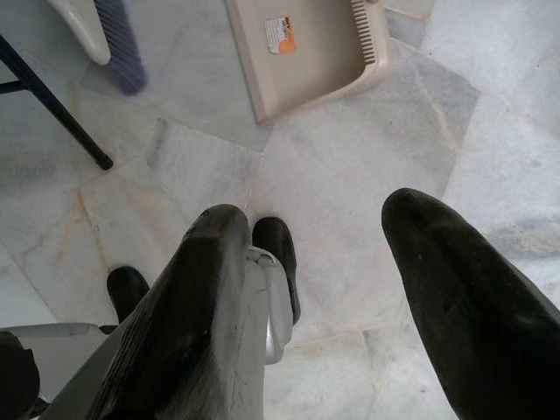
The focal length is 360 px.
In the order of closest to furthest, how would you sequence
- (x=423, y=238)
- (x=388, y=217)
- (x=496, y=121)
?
(x=423, y=238) → (x=388, y=217) → (x=496, y=121)

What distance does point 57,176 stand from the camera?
0.647 m

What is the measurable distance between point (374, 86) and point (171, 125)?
366 millimetres

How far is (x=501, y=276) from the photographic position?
0.061 meters

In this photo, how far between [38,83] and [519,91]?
75.3 centimetres

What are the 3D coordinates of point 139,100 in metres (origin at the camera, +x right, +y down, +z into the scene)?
(-0.257, -0.191, 0.636)

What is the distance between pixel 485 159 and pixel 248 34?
467mm

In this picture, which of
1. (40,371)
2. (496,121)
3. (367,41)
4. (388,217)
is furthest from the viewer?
(496,121)

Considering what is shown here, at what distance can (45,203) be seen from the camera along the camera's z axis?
64.9 cm

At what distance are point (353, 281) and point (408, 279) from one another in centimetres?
56.1

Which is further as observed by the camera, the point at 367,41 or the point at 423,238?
the point at 367,41

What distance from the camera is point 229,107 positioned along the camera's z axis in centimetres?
62.7

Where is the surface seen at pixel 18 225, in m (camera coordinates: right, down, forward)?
(-0.490, 0.036, 0.653)

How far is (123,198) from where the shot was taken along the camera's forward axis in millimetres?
642

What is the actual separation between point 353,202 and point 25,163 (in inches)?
23.88

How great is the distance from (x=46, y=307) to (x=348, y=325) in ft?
1.831

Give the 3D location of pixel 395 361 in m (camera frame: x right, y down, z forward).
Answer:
(0.203, 0.279, 0.631)

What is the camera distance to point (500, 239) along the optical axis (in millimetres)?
619

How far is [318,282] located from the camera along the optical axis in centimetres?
63.2

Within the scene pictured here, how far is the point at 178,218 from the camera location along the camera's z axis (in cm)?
63.8

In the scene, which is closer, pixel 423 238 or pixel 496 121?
pixel 423 238

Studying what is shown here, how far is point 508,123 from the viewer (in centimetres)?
61.2
